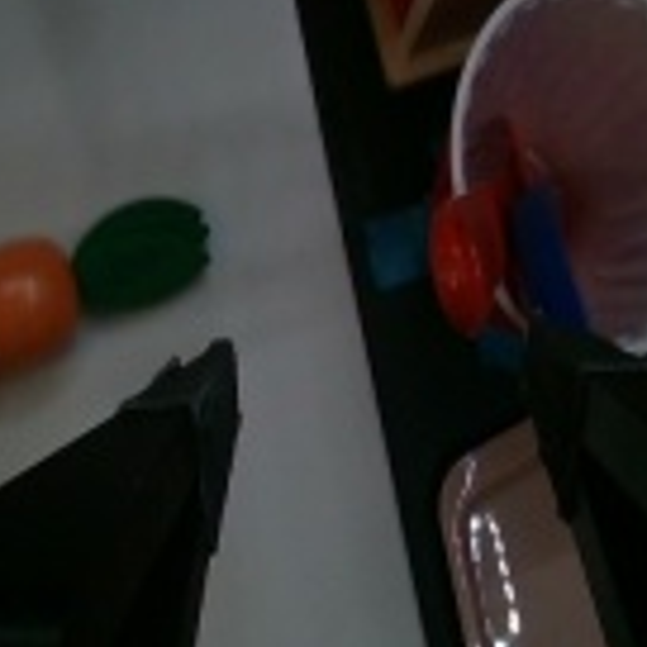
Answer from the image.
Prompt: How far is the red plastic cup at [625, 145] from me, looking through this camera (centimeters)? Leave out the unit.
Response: 29.5

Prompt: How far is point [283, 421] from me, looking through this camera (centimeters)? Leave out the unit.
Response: 32.9

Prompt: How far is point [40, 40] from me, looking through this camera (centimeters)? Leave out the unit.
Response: 32.9

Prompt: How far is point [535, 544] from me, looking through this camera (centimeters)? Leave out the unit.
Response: 34.2

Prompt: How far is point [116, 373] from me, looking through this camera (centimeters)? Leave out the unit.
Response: 32.2

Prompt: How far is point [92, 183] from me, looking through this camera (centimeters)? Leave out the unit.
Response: 32.6

